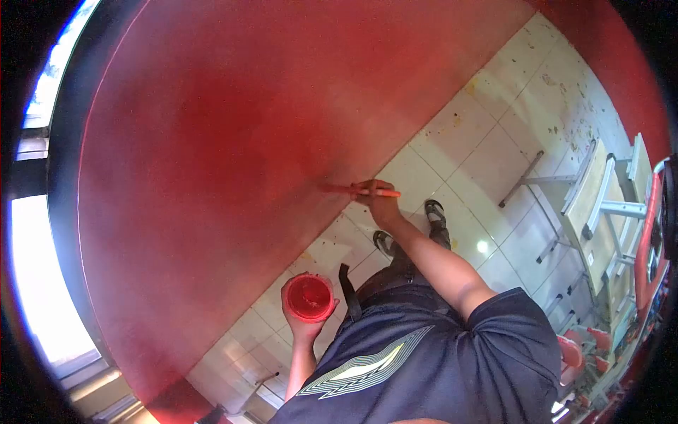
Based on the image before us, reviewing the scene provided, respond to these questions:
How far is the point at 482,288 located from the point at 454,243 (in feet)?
3.283

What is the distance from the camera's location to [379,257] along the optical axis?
4.475 feet

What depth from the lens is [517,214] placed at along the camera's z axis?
112.4 cm

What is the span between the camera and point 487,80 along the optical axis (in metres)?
1.102

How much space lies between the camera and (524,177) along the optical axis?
108.7 cm

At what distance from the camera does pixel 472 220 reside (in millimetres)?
1207

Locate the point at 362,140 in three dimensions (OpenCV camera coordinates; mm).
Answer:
(80, -371, 1104)

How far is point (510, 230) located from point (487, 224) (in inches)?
7.59

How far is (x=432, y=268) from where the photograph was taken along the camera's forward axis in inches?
16.03

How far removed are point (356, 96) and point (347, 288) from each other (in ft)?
2.885

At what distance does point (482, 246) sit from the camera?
1205 millimetres

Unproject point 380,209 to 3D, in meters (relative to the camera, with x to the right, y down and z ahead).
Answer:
(0.071, -0.002, 0.458)

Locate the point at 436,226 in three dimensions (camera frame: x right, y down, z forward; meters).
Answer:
(0.546, 0.099, 1.253)

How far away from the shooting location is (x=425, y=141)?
124.5cm

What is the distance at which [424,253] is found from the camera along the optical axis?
42.3cm
